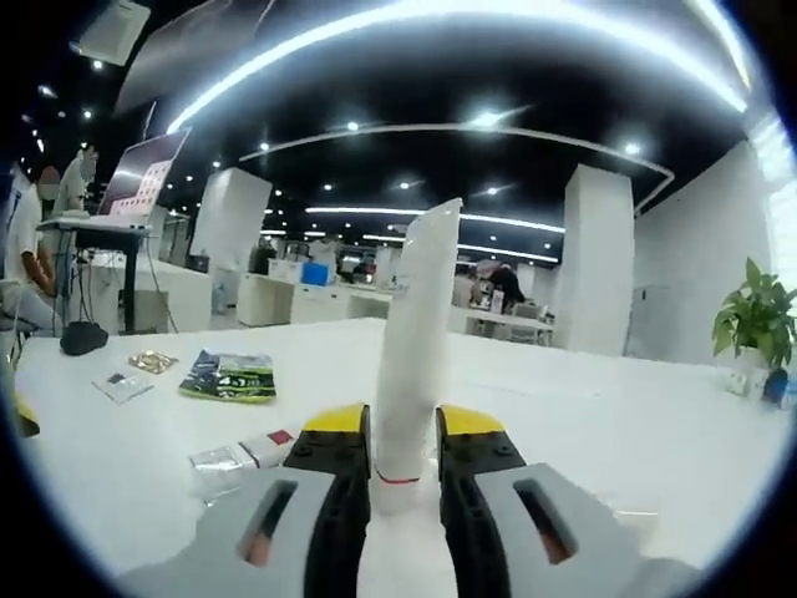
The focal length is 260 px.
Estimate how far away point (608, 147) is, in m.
1.757
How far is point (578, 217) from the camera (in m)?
2.217
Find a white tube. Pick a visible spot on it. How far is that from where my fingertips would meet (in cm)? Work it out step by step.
Where the fingertips would meet: pixel (425, 399), depth ≈ 12.8 cm
White tube: pixel (411, 386), depth ≈ 11.5 cm
Forward = object depth - fingertip depth = 11.5 - 12.8 = -1.3 cm
Right of the fingertips ≈ -0.8 cm
Down from the fingertips ≈ -1.2 cm
Distance = sqrt(forward^2 + right^2 + down^2) = sqrt((-1.3)^2 + (-0.8)^2 + (-1.2)^2) = 1.9 cm
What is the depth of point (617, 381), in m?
0.433
